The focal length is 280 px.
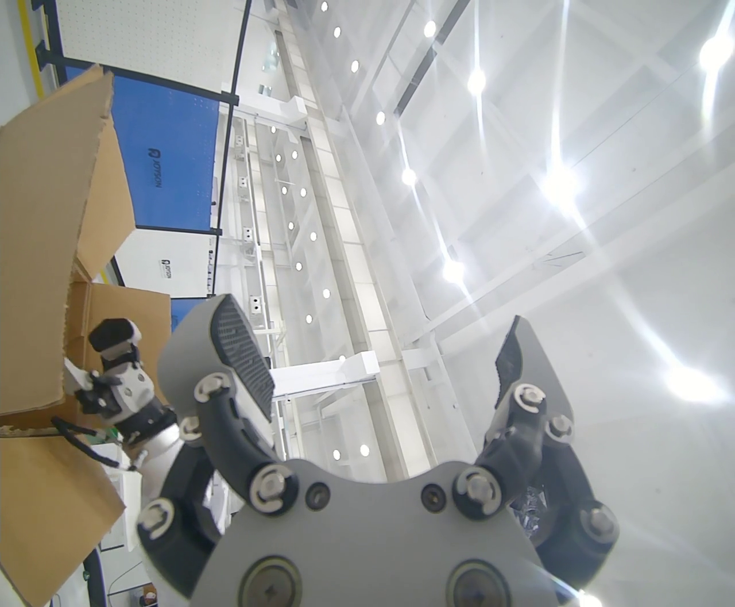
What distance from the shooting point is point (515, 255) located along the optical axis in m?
3.651

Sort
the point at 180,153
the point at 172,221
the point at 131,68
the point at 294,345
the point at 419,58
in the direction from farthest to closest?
1. the point at 294,345
2. the point at 419,58
3. the point at 172,221
4. the point at 180,153
5. the point at 131,68

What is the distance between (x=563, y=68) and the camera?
291.6 centimetres

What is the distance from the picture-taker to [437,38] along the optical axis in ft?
13.655

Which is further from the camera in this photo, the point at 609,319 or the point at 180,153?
the point at 609,319

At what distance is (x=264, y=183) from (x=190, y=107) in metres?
6.749

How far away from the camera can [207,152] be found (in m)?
2.068

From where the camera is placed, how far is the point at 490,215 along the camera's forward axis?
388.0cm

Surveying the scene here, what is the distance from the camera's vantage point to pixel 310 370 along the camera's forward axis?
197.59 inches

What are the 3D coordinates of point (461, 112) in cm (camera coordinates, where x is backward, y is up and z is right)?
(-404.6, 287.2, 130.8)

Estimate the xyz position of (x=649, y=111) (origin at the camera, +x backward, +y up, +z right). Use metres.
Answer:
(-2.388, 1.884, 2.687)

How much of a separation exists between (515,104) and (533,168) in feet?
3.010

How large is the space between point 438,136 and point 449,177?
2.419 feet

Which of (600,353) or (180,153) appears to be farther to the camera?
(600,353)

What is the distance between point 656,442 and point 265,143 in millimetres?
10425

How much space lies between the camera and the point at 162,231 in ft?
8.461

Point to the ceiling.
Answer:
(371, 338)

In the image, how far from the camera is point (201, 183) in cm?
227.3
